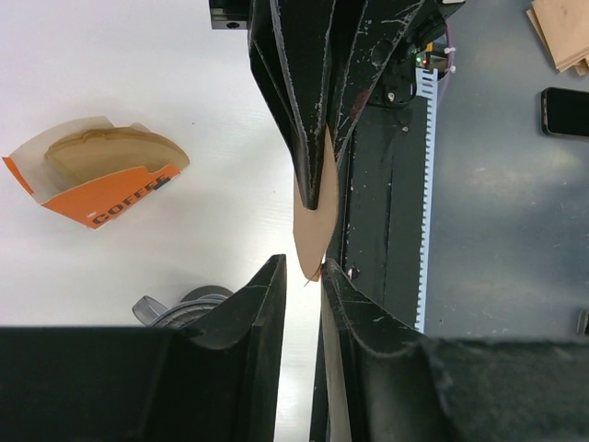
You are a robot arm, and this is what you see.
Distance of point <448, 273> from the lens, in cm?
54.1 cm
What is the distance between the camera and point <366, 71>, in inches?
5.1 in
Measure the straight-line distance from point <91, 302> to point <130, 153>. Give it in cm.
19.1 cm
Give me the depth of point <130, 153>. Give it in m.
0.406 m
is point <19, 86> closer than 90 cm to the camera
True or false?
True
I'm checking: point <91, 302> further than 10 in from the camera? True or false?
True
